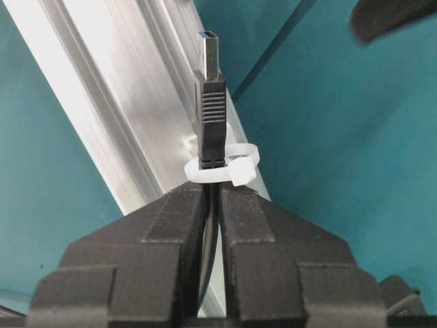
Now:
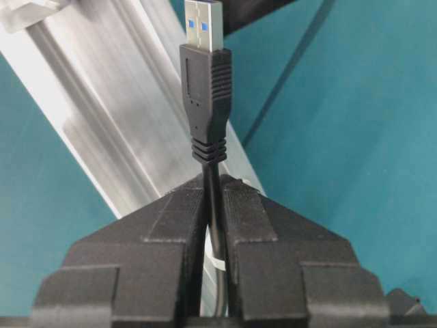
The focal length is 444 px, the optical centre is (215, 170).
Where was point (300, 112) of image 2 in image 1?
[301, 66]
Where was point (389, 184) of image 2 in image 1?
[394, 160]
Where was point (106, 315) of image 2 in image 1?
on the gripper
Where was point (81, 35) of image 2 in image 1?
out of view
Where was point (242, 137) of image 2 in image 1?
[234, 88]
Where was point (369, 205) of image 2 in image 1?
[369, 179]
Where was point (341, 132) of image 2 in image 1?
[345, 94]
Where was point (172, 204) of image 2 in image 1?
on the gripper
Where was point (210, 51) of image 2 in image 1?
moved
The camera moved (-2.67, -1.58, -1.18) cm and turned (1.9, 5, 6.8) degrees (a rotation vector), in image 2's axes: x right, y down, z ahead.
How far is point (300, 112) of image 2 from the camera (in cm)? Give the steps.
Match in image 1: (301, 66)
Lens distortion: small
Corrected for the turn = (301, 66) rotated by (-1.9, -5, -6.8) degrees = (249, 76)
Shift in x = 249 - 300 = -51 px
Pixels from centre = 249 - 215 = 34 px
Depth = (focal length × move right - pixels from centre × move ahead) / shift = (444 × (-2.67) - 34 × (-1.18)) / (-51) = (-1185.48 - (-40.12)) / (-51) = -1145.36 / (-51) = 22.5 cm
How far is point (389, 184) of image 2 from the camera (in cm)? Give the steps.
Match in image 1: (394, 160)
Lens distortion: small
Corrected for the turn = (394, 160) rotated by (-1.9, -5, -6.8) degrees = (349, 157)
Shift in x = 349 - 389 = -40 px
Pixels from centre = 349 - 215 = 134 px
Depth = (focal length × move right - pixels from centre × move ahead) / shift = (444 × (-2.67) - 134 × (-1.18)) / (-40) = (-1185.48 - (-158.12)) / (-40) = -1027.36 / (-40) = 25.7 cm
